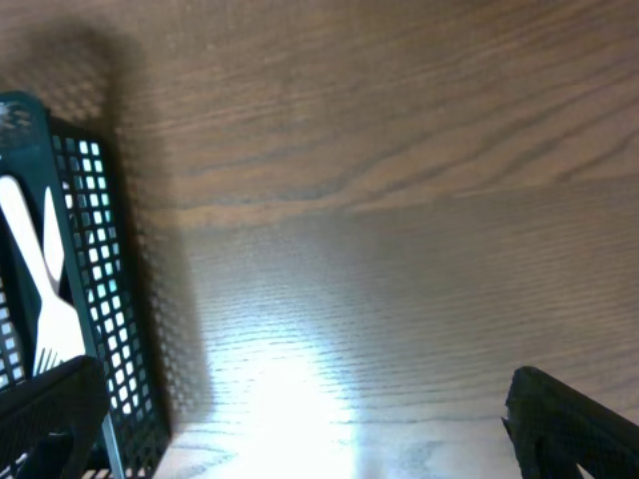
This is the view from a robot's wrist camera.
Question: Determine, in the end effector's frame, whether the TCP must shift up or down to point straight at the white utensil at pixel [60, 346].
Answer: down

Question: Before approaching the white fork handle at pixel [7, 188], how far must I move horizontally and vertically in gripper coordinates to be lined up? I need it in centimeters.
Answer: left by 23.4 cm; down by 3.3 cm

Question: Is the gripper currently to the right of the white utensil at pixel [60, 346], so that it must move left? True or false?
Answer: true

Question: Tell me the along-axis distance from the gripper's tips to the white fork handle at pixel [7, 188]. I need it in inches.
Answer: approximately 9.8 in

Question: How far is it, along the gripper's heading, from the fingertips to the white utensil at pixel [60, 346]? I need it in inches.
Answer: approximately 7.8 in

